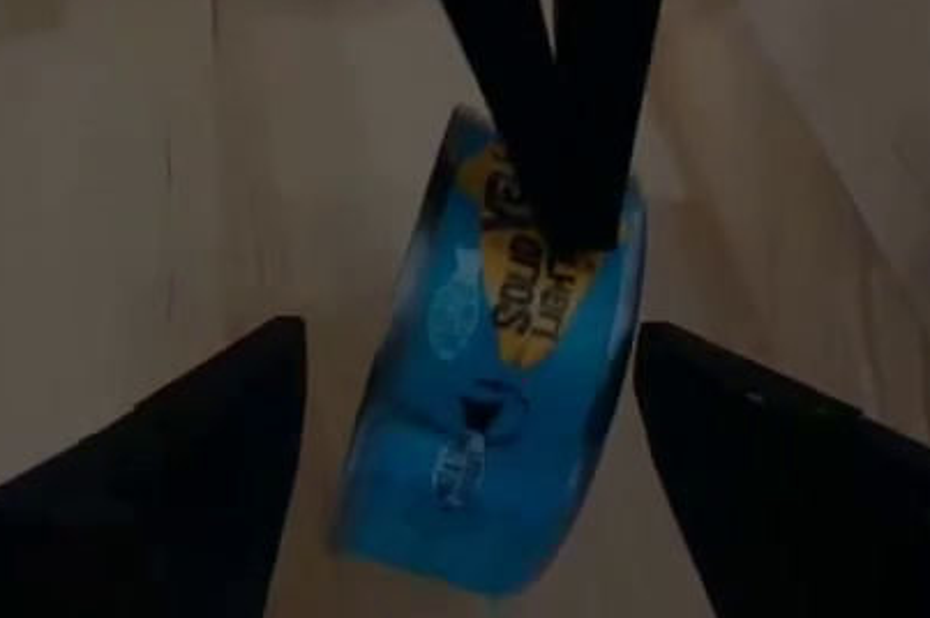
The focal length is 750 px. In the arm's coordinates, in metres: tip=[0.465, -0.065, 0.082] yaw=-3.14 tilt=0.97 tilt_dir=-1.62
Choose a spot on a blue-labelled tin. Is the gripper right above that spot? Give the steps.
Blue-labelled tin: pixel (495, 381)
Going straight down, the gripper lands at: (485, 357)
Gap right in the picture ≈ 0.000 m
Gap up in the picture ≈ -0.007 m
Picture right, in the arm's axes = (cos(yaw), sin(yaw)) = (cos(-3.14), sin(-3.14)) = (-1.000, -0.002)
Picture up, in the arm's axes = (-sin(yaw), cos(yaw)) = (0.002, -1.000)
Move = gap right × picture right + gap up × picture up = 0.000 × (-1.000, -0.002) + (-0.007) × (0.002, -1.000) = (0.000, 0.007) m
Goal = tip + move = (0.465, -0.065) + (0.000, 0.007) = (0.465, -0.058) m
Length of the move = √(0.000² + 0.007²) = 0.007 m
Lined up (within 0.02 m)? 0.007 < 0.02, so yes
